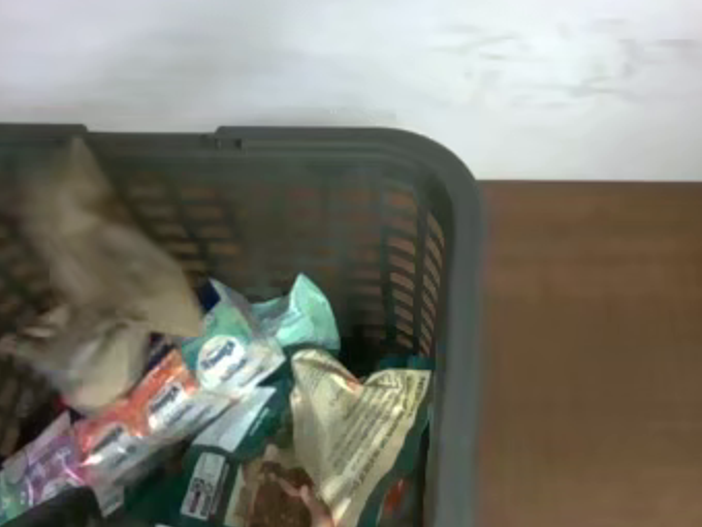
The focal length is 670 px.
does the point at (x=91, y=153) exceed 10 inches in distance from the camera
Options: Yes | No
Yes
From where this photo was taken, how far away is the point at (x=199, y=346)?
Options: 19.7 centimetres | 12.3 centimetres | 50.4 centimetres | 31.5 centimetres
50.4 centimetres
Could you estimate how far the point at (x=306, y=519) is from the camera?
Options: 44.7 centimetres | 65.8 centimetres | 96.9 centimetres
44.7 centimetres
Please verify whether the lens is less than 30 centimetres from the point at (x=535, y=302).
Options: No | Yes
No
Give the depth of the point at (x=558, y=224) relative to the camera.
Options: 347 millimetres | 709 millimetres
709 millimetres
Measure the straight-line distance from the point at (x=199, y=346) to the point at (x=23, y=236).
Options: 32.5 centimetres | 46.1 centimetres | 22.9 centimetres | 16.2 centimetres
16.2 centimetres
